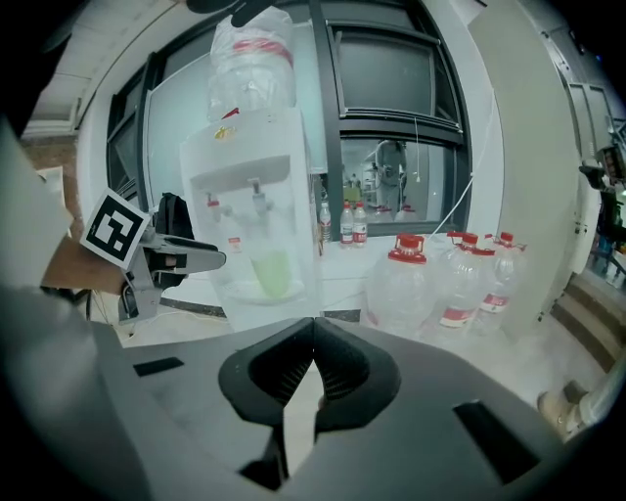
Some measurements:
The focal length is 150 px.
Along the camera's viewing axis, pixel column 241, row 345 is 6.4 cm out.
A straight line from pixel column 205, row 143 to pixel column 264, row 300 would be 39.0 cm long.
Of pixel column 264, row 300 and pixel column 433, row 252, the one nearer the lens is pixel column 264, row 300.
